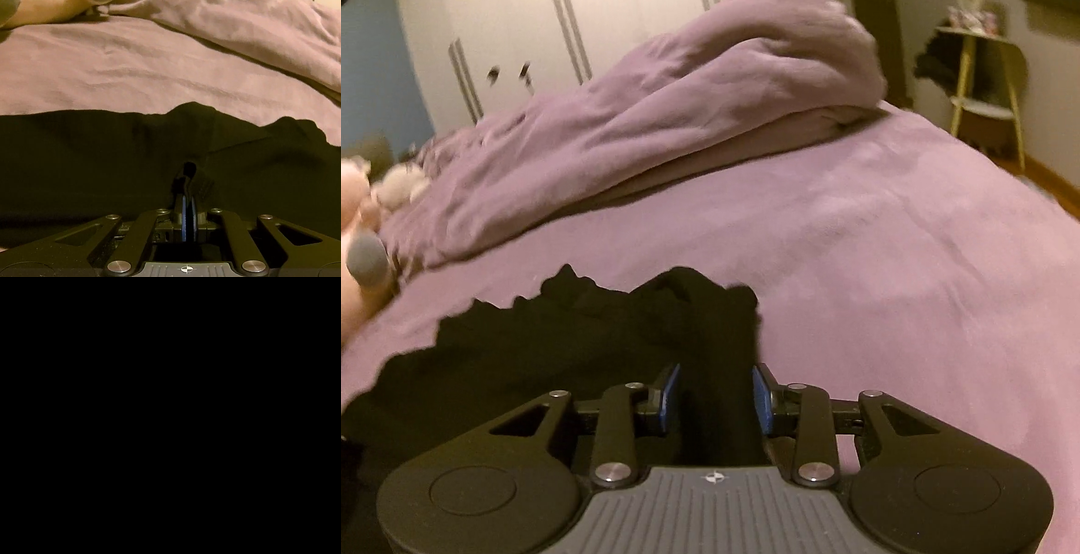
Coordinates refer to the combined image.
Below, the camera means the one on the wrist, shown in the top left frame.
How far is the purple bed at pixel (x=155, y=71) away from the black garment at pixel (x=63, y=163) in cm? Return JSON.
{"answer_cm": 16}

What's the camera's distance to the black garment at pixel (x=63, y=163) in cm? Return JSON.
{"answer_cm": 17}

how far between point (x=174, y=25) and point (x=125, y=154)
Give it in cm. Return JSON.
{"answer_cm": 33}

